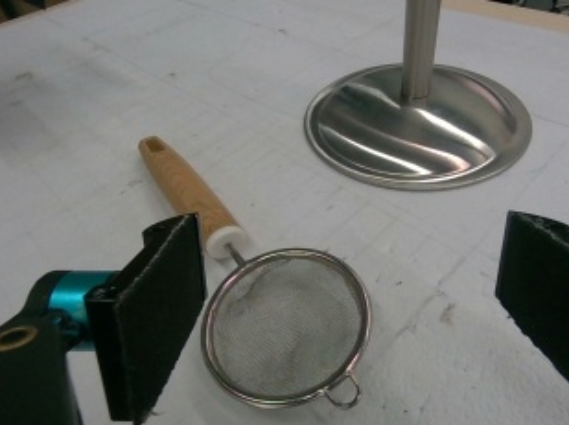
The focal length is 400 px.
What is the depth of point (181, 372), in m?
0.166
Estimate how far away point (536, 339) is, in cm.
8.7
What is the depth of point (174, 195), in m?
0.217
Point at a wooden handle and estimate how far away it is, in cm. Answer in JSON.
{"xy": [188, 194], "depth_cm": 21.2}
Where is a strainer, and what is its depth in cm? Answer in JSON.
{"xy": [288, 311], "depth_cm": 18.1}
